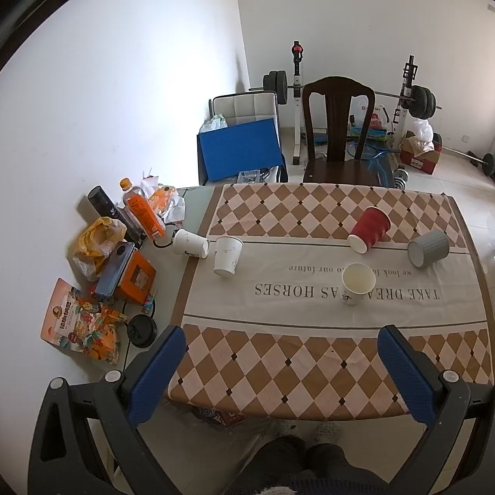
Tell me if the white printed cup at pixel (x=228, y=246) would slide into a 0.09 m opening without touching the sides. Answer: Yes
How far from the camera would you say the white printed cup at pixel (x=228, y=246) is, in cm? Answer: ~57.2 cm
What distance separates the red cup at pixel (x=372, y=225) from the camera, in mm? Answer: ~566 mm
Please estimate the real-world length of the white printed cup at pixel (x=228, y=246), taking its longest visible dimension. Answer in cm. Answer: ~10.3 cm
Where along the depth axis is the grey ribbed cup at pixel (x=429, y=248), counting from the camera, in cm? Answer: ~51.1 cm
